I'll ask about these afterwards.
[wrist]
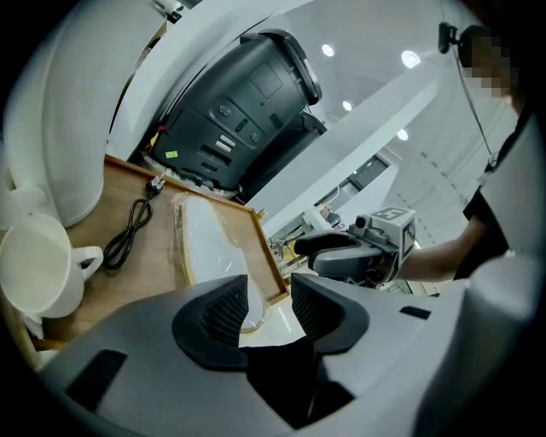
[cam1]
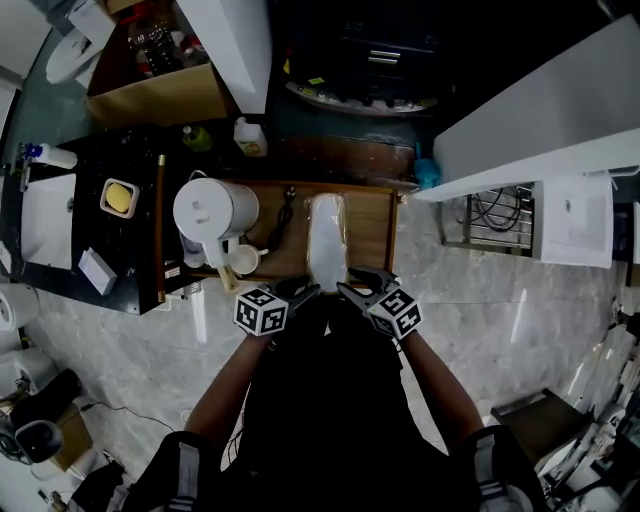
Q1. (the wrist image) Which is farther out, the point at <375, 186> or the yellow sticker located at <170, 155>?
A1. The point at <375, 186>.

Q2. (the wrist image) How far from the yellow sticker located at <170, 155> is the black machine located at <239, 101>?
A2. 43.7 cm.

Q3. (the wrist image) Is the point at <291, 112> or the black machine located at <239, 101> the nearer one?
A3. The black machine located at <239, 101>.

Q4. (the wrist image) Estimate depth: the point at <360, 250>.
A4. 14.0 cm.

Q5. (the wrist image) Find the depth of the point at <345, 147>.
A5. 60.3 cm.

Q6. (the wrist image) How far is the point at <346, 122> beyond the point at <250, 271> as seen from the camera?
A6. 34.1 cm.

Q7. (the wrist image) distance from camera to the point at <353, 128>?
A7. 59.4 cm.

